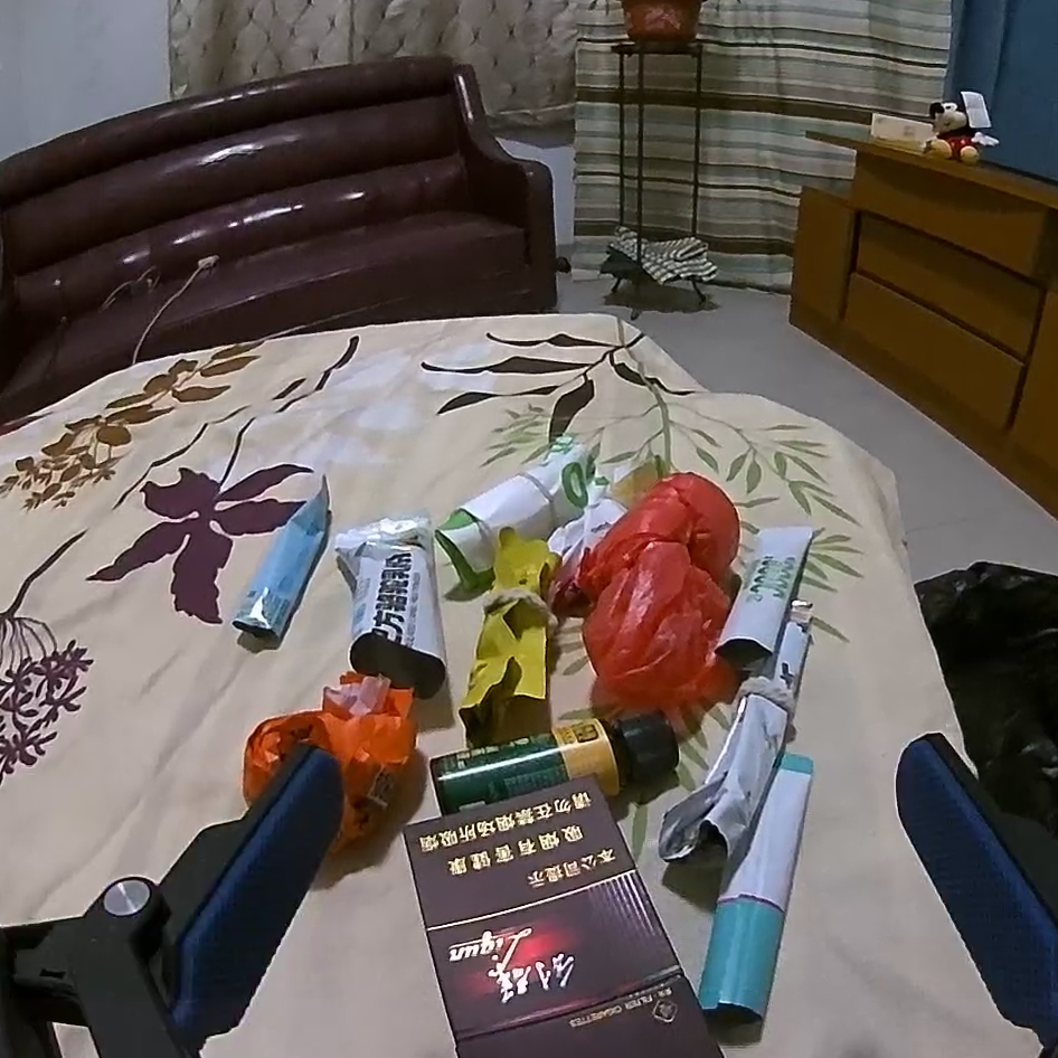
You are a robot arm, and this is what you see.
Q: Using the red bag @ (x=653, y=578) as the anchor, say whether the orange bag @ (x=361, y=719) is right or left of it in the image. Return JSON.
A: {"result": "left"}
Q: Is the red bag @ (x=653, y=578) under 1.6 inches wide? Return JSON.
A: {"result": false}
